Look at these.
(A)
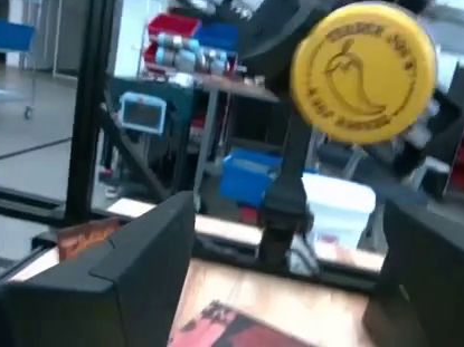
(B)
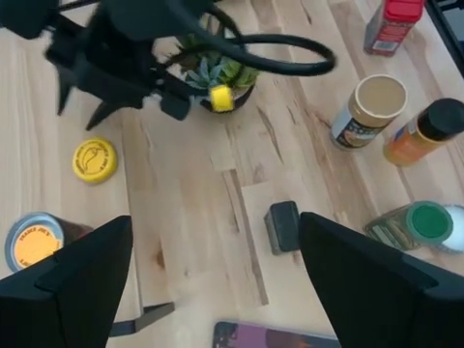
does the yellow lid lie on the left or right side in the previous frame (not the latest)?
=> Right.
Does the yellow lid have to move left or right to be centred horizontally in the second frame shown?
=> Right.
